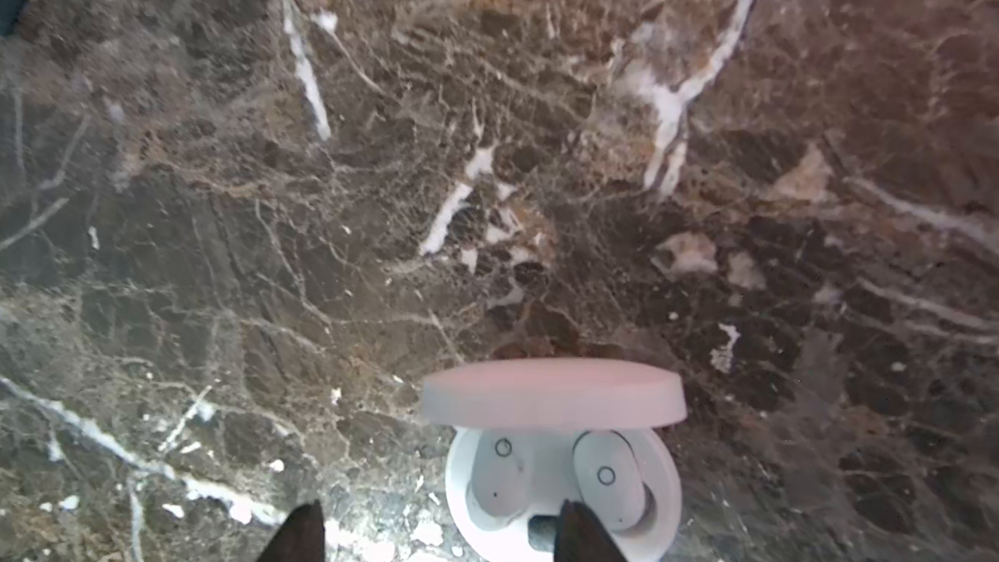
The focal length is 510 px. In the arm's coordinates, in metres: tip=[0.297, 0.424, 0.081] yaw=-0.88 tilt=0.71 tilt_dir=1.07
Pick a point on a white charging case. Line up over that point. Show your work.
White charging case: pixel (488, 551)
Spot straight below the gripper: (474, 479)
Offset right in the picture ≈ 0.002 m
Offset up in the picture ≈ -0.018 m
Picture right, in the arm's axes = (cos(yaw), sin(yaw)) = (cos(-0.88), sin(-0.88)) = (0.637, -0.771)
Picture up, in the arm's axes = (-sin(yaw), cos(yaw)) = (0.771, 0.637)
Move = offset right * picture right + offset up * picture up = 0.002 * (0.637, -0.771) + (-0.018) * (0.771, 0.637) = (-0.013, -0.013) m
New position = tip + move = (0.297, 0.424) + (-0.013, -0.013) = (0.284, 0.411) m
Length of the move = sqrt((-0.013)^2 + (-0.013)^2) = 0.018 m
Already lined up (within 0.02 m)? 0.018 < 0.02, so yes
